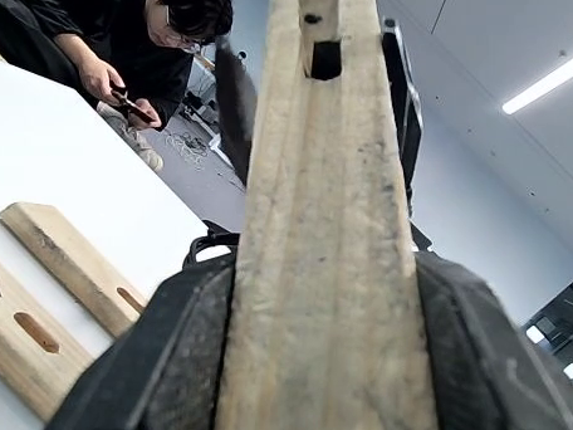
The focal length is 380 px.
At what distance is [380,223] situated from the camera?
85 mm

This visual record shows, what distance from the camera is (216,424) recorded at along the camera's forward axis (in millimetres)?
69

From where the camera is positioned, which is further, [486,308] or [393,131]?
[393,131]

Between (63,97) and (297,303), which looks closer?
(297,303)

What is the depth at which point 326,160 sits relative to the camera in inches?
3.85

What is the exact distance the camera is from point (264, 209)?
9.3cm

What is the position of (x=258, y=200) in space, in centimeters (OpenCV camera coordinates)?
(-0.7, -0.3, 9.5)

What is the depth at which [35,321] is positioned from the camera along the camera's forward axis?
26.0cm

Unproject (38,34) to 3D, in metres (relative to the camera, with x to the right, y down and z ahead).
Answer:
(-0.580, -0.423, 0.958)

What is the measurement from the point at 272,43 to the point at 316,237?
0.239 feet

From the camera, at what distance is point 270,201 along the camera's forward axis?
0.309ft

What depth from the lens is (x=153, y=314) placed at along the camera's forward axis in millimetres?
67

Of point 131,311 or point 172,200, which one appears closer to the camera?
point 131,311

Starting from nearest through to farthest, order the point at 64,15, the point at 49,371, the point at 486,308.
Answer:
the point at 486,308
the point at 49,371
the point at 64,15

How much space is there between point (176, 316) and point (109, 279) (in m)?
0.290

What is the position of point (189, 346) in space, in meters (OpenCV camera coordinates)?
(-0.016, 0.022, 0.063)

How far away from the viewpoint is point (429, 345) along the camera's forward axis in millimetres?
69

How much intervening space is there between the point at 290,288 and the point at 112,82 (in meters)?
1.116

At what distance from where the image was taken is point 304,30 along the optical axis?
0.122 m

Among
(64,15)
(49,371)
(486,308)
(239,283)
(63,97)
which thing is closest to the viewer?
(486,308)

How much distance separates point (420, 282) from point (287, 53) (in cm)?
8.4

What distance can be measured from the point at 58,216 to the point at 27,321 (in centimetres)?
10.6

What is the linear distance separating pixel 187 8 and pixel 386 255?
1148 mm
